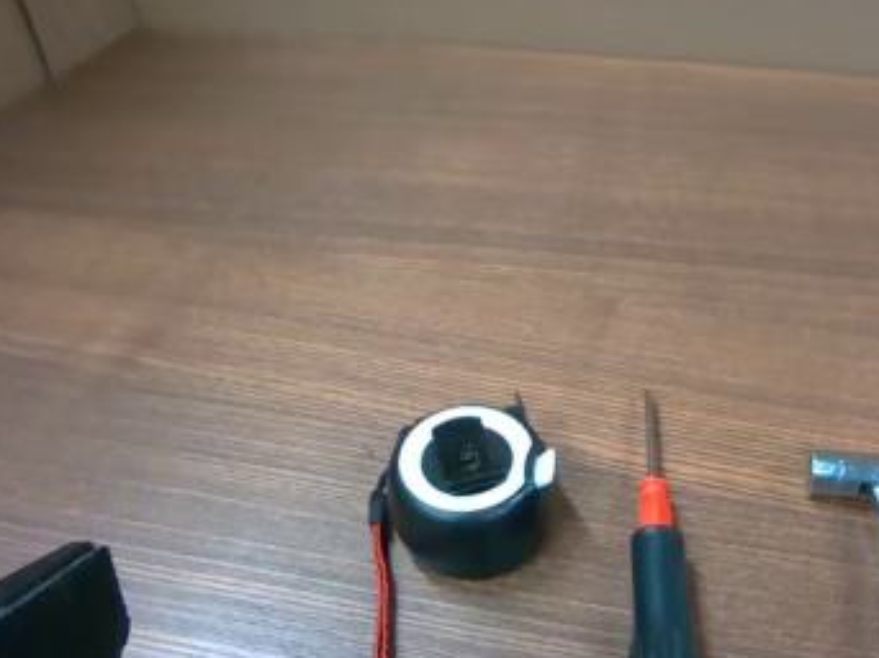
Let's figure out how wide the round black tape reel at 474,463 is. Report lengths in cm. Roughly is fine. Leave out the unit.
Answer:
5
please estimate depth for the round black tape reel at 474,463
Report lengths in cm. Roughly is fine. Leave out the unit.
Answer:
27
